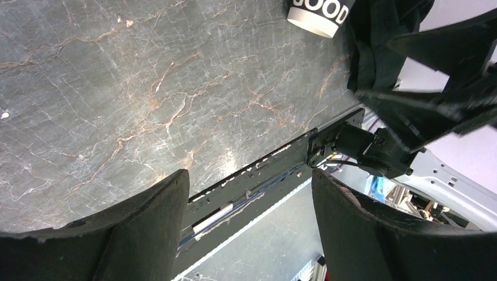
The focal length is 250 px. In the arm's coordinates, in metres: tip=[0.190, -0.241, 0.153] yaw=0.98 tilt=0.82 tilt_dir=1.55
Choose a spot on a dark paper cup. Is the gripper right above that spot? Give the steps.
Dark paper cup: at (318, 16)
Going straight down, the gripper lands at: (149, 109)
Gap right in the image ≈ 0.183 m
Gap up in the image ≈ 0.079 m
Image right, in the arm's axes = (cos(yaw), sin(yaw)) = (cos(0.98), sin(0.98)) = (0.557, 0.830)
Image up, in the arm's axes = (-sin(yaw), cos(yaw)) = (-0.830, 0.557)
Move = gap right × image right + gap up × image up = 0.183 × (0.557, 0.830) + 0.079 × (-0.830, 0.557) = (0.036, 0.196) m
Target = tip + move = (0.190, -0.241) + (0.036, 0.196) = (0.226, -0.045) m
Length of the move = √(0.036² + 0.196²) = 0.199 m
Lined up (within 0.02 m)? 0.199 ≥ 0.02, so no
